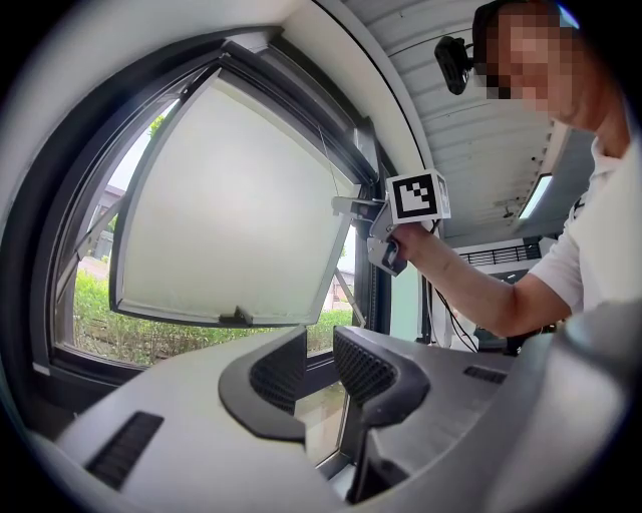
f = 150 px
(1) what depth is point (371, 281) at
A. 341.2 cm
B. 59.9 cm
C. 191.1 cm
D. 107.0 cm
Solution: B
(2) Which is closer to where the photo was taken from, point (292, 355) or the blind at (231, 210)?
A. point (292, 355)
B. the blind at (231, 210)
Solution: A
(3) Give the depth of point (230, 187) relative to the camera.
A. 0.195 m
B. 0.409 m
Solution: B
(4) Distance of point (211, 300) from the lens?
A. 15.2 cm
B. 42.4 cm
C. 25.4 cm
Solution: B
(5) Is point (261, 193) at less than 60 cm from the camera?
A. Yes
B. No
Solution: A
